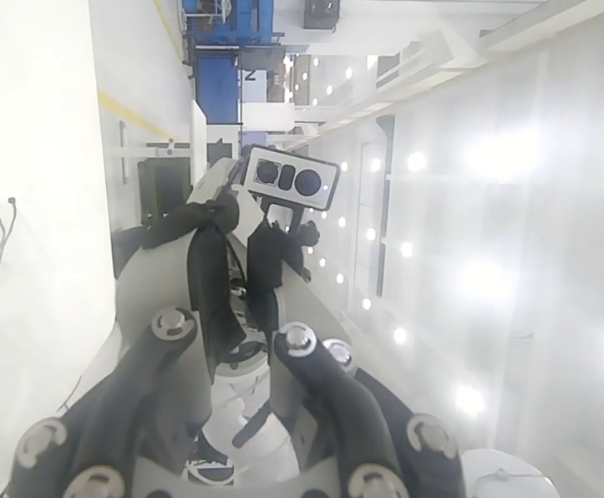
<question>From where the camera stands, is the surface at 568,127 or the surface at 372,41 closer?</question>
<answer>The surface at 568,127</answer>
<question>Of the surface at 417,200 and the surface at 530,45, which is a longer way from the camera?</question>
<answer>The surface at 417,200</answer>
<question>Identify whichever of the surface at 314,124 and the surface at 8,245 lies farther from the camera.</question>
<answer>The surface at 314,124</answer>
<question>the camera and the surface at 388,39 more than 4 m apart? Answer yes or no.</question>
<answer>Yes</answer>
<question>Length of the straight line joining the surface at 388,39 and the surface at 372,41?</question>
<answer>0.23 m</answer>
